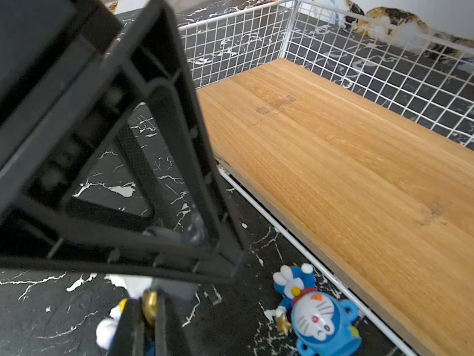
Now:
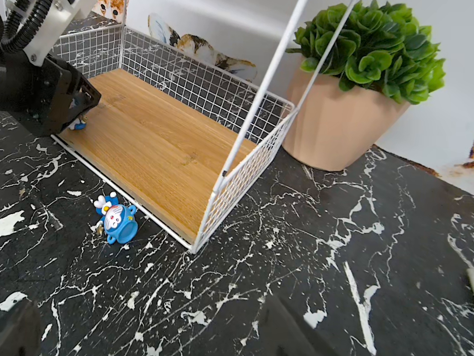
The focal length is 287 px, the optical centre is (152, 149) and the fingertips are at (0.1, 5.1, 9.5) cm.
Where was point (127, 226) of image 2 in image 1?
[348, 346]
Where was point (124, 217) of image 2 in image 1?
[340, 325]
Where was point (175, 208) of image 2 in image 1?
[425, 315]
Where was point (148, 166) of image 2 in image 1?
[354, 219]
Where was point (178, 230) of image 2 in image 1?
out of view
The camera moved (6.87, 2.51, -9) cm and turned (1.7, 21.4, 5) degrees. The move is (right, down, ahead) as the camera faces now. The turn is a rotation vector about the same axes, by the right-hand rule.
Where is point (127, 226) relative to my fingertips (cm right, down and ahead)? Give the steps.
In image 1: (348, 346)
Lens distortion: small
Corrected for the turn = (348, 346) rotated by (-1.7, -21.4, -5) degrees = (233, 314)
Shift in x = 233 - 127 = 106 px
Pixels from centre = 233 - 152 = 81 px
Depth = (focal length * move right - pixels from centre * move ahead) / shift = (287 * 6.87 - 81 * (-9)) / 106 = (1971.69 - (-729)) / 106 = 2700.69 / 106 = 25.5 cm
Right of the camera ~ -2.1 cm
Down from the camera ~ 6.4 cm
From the fingertips = (right, down, depth) - fingertips = (-2.1, 6.4, 25.5) - (0.1, 5.1, 9.5) = (-2.2, 1.3, 16.0) cm
Between the fingers? no
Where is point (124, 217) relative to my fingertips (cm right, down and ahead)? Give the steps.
In image 1: (340, 325)
Lens distortion: small
Corrected for the turn = (340, 325) rotated by (-1.7, -21.4, -5) degrees = (226, 298)
Shift in x = 226 - 124 = 102 px
Pixels from centre = 226 - 152 = 74 px
Depth = (focal length * move right - pixels from centre * move ahead) / shift = (287 * 6.87 - 74 * (-9)) / 102 = (1971.69 - (-666)) / 102 = 2637.69 / 102 = 25.9 cm
Right of the camera ~ -2.5 cm
Down from the camera ~ 5.7 cm
From the fingertips = (right, down, depth) - fingertips = (-2.5, 5.7, 25.9) - (0.1, 5.1, 9.5) = (-2.6, 0.6, 16.4) cm
Between the fingers? no
